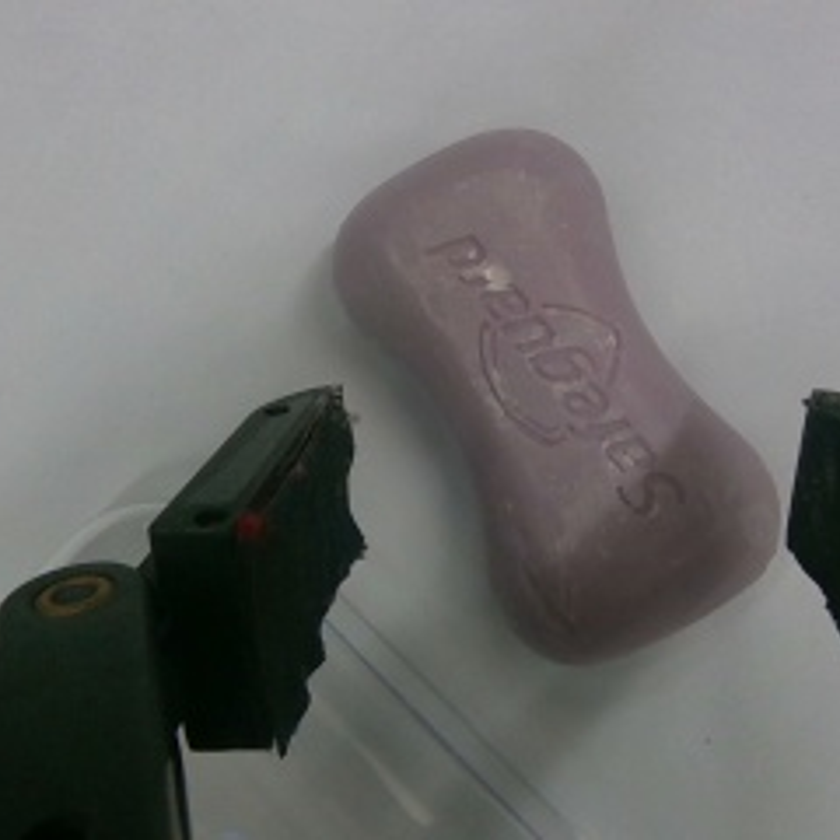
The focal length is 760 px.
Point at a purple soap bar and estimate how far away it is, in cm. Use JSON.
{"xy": [621, 481], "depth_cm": 12.0}
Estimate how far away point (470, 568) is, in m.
0.151
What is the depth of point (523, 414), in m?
0.122
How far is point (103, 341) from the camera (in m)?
0.160
